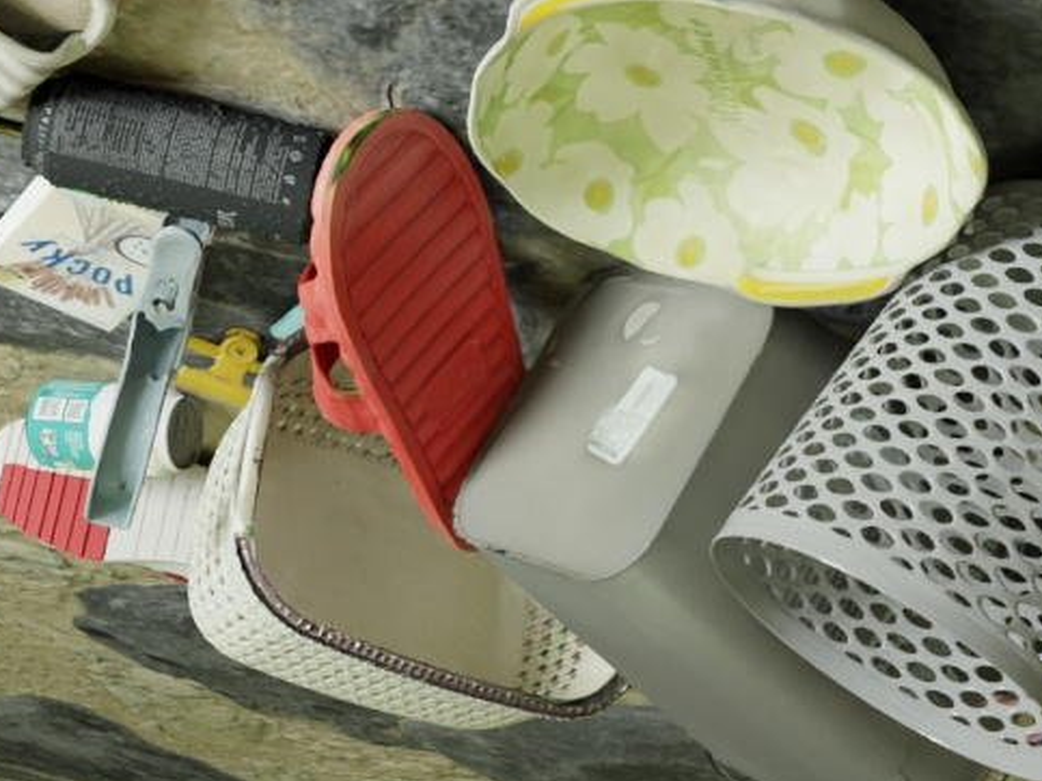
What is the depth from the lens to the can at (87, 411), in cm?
120.5
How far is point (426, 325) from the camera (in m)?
0.884
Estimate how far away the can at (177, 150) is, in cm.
87.8
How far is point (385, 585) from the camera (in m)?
0.977
